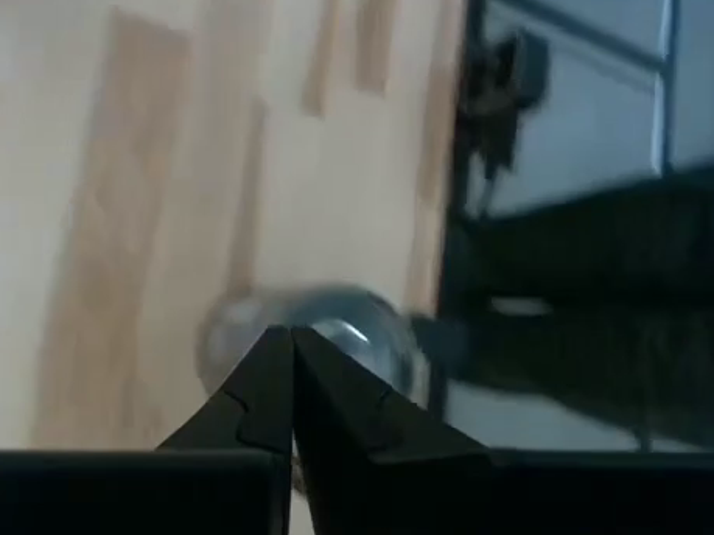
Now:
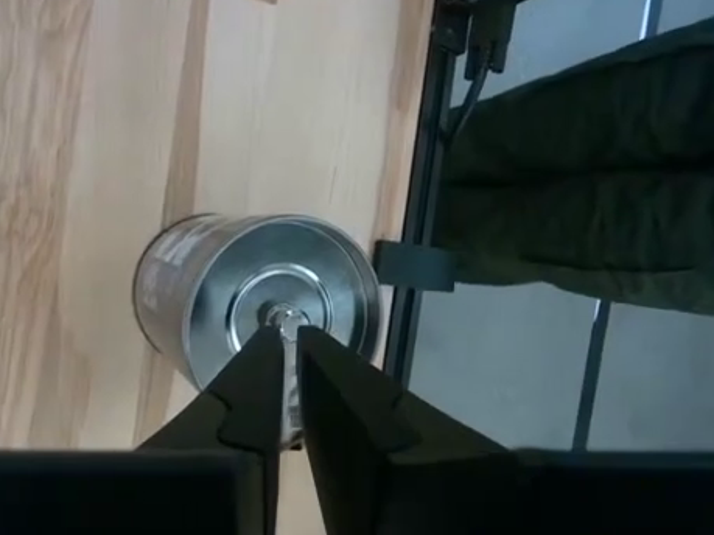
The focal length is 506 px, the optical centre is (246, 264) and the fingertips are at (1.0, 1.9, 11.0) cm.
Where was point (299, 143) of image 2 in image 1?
[340, 227]
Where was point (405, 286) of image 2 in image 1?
[437, 363]
